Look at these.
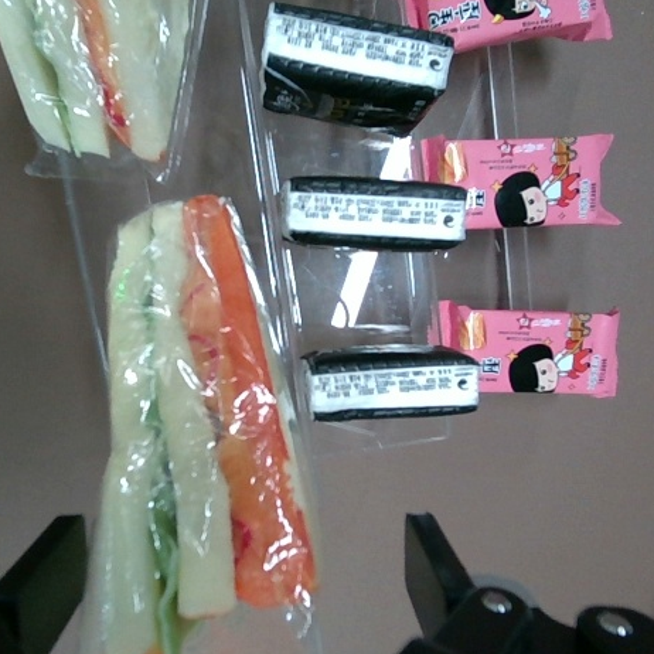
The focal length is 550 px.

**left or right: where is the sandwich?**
left

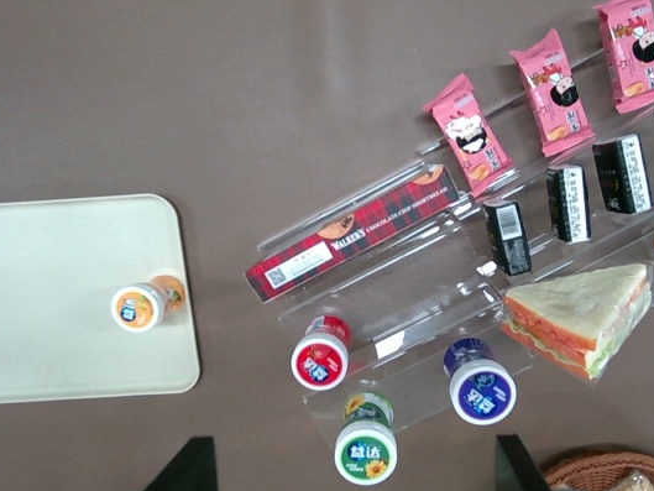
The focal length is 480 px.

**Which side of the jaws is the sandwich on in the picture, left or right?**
right

